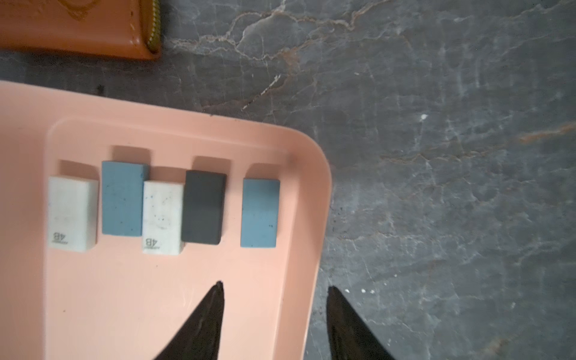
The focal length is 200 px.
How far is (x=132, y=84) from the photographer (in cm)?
13.2

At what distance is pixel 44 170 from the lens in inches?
5.11

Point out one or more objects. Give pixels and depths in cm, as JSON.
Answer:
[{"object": "blue eraser", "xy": [259, 213], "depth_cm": 13.9}, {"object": "brown case", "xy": [78, 27], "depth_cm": 10.3}, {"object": "box floor", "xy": [124, 296], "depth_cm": 14.4}]

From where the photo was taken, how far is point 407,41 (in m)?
0.149

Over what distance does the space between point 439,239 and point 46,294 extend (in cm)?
29.6

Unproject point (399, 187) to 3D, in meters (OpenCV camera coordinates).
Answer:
(0.097, 0.005, 0.160)

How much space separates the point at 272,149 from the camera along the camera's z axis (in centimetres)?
14.3

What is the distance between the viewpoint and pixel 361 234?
15.9 centimetres

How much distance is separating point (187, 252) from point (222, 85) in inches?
4.41

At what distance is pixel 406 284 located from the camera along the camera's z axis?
6.63 inches

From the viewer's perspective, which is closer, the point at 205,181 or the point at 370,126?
the point at 205,181

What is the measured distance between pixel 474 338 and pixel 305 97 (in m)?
0.252

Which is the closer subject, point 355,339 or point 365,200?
point 355,339

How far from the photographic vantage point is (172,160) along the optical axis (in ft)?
0.454

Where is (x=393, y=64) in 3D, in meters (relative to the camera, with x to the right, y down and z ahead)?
(0.086, -0.080, 0.150)

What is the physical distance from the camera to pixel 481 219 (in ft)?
0.565

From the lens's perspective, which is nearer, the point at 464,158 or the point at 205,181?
the point at 205,181

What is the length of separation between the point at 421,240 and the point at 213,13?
8.76 inches
